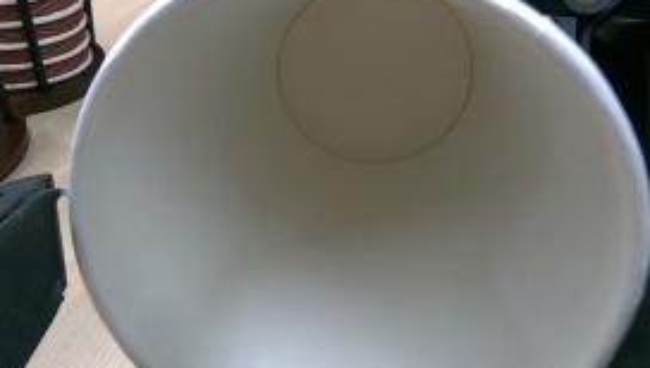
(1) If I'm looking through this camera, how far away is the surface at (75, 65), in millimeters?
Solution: It's about 331 millimeters away.
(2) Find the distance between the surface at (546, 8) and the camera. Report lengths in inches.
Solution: That's 5.1 inches.
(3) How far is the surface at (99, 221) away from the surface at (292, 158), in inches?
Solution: Roughly 2.0 inches in a straight line.
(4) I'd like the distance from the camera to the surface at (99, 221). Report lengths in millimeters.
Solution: Roughly 71 millimeters.
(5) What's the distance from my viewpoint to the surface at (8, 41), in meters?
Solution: 0.292 meters, roughly.
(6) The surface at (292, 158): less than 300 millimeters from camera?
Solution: Yep
